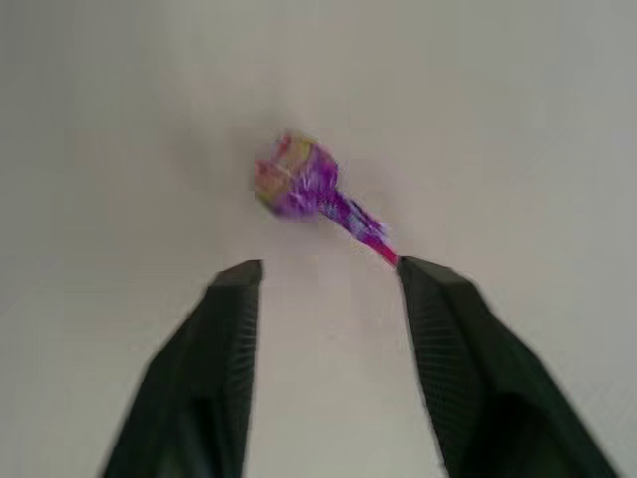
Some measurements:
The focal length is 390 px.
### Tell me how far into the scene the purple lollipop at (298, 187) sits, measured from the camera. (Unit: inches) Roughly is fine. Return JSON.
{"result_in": 5}

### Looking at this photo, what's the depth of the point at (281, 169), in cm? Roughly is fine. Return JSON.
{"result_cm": 12}

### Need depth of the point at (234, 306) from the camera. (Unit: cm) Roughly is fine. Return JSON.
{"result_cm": 7}

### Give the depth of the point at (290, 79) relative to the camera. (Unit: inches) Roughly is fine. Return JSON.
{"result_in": 5}

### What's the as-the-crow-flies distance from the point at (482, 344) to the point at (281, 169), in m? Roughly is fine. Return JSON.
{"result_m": 0.08}

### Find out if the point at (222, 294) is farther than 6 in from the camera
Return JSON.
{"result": false}

